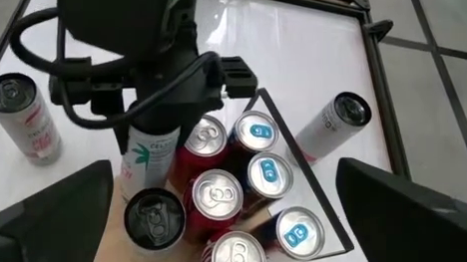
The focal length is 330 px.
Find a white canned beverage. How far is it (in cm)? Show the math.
Position in the image: (16, 102)
Endpoints: (6, 130), (46, 108)
Span in the image = sqrt((46 - 6)**2 + (130 - 108)**2) = 46 px
Actual span ~ 5.3 cm
Distance = focal length * actual span / span in the image = 330 * 5.3 / 46 = 38.0 cm
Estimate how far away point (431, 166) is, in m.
1.635
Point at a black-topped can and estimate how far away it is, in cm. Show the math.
Position in the image: (153, 212)
Endpoints: (146, 190), (164, 255)
Span in the image = sqrt((164 - 146)**2 + (255 - 190)**2) = 67 px
Actual span ~ 5.8 cm
Distance = focal length * actual span / span in the image = 330 * 5.8 / 67 = 28.6 cm
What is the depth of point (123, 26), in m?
0.171
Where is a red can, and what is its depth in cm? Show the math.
Position in the image: (213, 195)
Endpoints: (213, 169), (213, 233)
Span in the image = 233 - 169 = 64 px
Actual span ~ 6.6 cm
Distance = focal length * actual span / span in the image = 330 * 6.6 / 64 = 34.0 cm
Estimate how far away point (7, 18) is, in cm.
162.5
